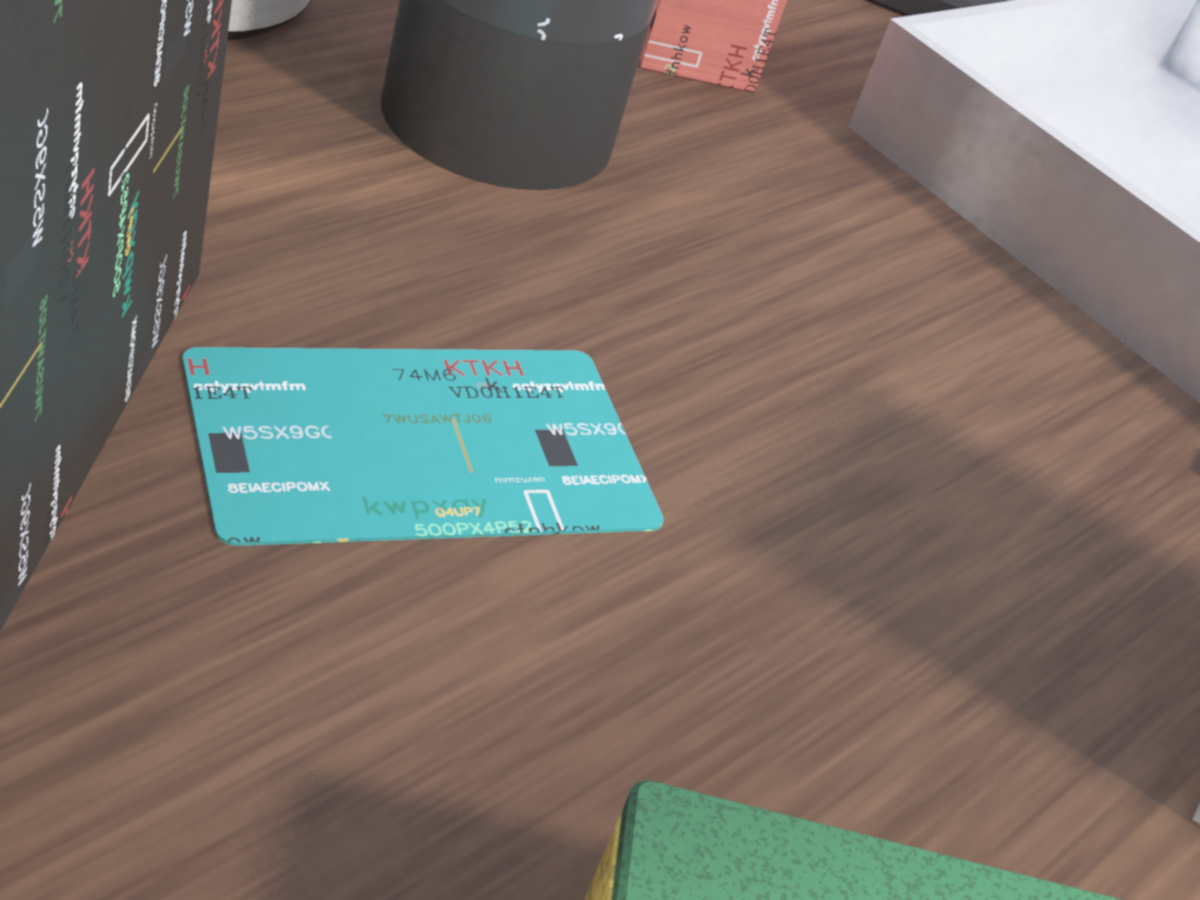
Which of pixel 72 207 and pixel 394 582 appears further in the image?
pixel 394 582

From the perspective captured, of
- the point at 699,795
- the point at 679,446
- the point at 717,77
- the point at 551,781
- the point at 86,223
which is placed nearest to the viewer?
the point at 699,795

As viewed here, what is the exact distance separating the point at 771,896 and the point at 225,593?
114 mm

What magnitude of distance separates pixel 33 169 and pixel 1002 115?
283 millimetres

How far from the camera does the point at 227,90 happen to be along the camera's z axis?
40.5 cm

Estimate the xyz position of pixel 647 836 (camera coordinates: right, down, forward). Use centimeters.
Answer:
(0.6, 5.1, 21.9)

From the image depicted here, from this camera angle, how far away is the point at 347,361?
337 millimetres

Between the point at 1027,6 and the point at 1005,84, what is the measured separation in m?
0.027

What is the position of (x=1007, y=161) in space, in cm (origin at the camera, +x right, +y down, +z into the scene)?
(10.6, -7.5, 43.5)

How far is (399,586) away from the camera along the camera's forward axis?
0.969ft

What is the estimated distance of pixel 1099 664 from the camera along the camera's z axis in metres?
0.327

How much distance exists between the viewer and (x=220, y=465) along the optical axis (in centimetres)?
30.6

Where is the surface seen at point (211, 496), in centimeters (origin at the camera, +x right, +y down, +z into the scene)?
(-6.9, 0.8, 29.9)

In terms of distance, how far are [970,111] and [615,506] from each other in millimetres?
179

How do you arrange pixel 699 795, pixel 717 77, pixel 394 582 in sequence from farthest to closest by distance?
pixel 717 77
pixel 394 582
pixel 699 795

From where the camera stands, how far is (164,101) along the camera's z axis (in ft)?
0.910

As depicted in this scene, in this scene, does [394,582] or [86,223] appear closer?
[86,223]

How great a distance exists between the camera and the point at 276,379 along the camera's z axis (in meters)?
0.328

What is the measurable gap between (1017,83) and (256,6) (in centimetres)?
23.1

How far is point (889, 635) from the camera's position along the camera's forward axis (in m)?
0.318

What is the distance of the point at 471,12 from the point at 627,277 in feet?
0.227

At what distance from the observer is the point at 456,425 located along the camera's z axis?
33.1cm

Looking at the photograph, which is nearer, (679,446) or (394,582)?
(394,582)
